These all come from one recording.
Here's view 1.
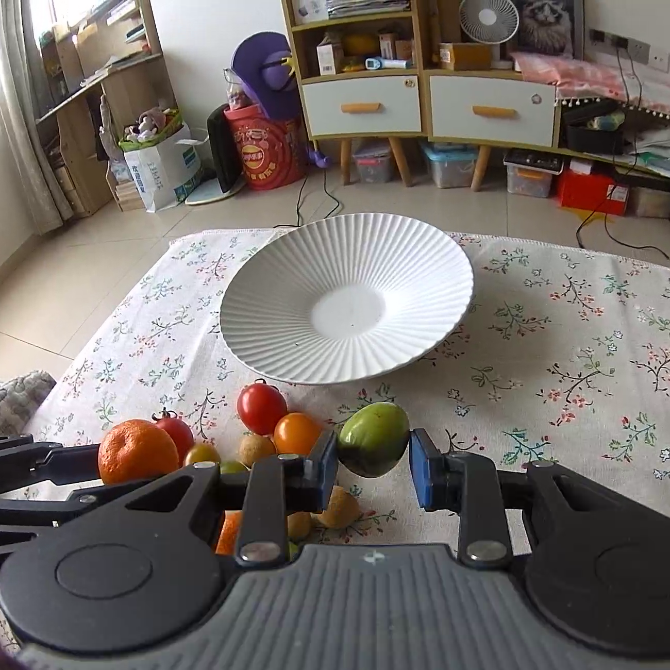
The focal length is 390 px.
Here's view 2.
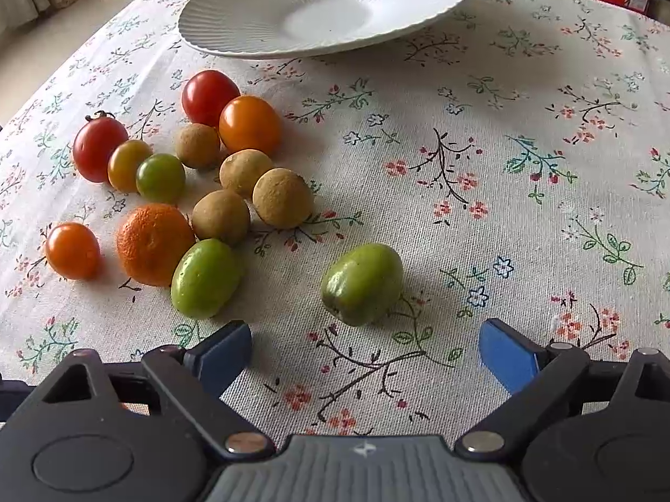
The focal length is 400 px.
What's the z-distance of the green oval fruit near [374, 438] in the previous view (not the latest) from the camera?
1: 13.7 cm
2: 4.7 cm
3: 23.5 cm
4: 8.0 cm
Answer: 1
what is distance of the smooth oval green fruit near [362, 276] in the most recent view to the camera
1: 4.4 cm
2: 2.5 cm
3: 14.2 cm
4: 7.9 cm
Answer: 3
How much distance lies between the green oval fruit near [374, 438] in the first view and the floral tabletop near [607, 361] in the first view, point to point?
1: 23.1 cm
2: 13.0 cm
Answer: 1
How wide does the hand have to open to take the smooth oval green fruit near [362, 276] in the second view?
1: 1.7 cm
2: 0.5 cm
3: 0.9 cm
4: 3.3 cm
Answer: 4
